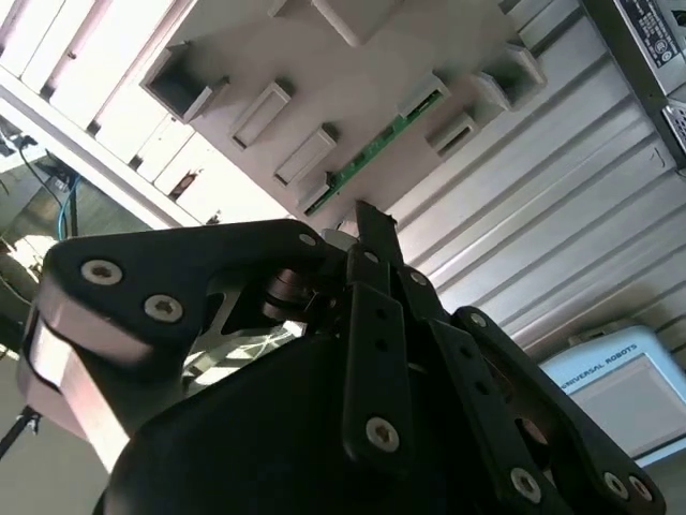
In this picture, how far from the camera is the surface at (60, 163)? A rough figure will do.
117 centimetres
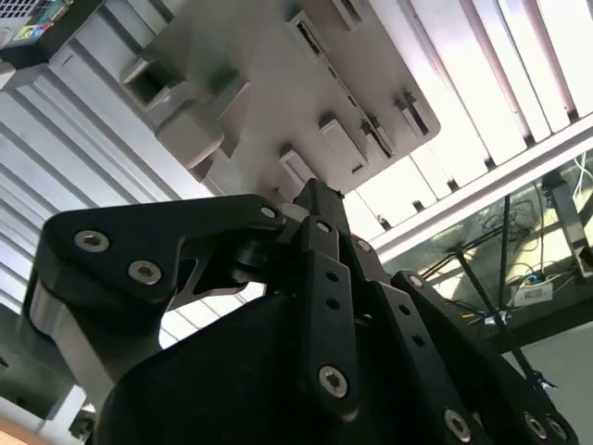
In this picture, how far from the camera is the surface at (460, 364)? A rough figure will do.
10 centimetres
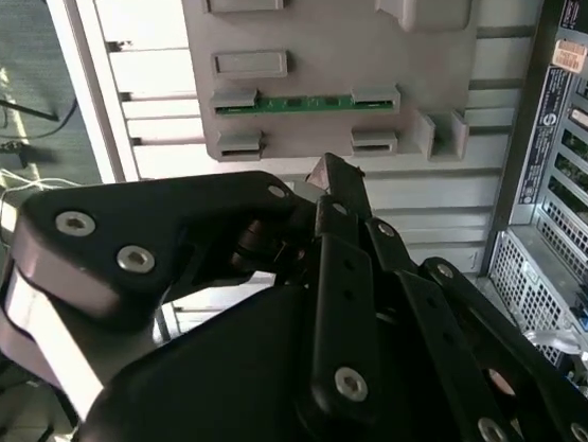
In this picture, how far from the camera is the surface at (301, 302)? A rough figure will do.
9 centimetres
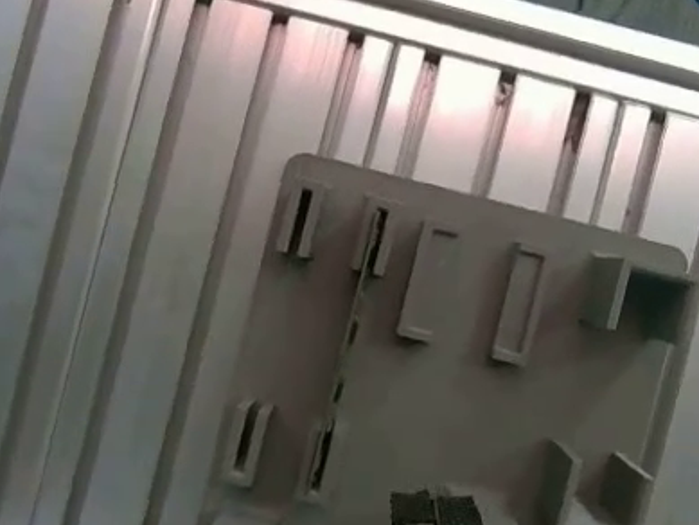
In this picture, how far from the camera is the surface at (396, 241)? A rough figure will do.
35 centimetres
